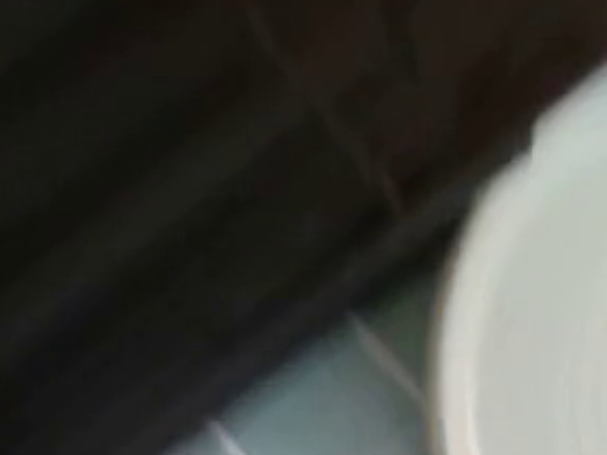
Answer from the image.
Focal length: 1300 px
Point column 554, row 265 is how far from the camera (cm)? 36.9 cm
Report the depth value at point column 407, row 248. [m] 0.378 m
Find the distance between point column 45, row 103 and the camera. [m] 0.376 m
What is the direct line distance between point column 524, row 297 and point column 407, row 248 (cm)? 3.8 cm
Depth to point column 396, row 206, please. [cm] 37.6 cm
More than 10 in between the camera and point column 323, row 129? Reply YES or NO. YES
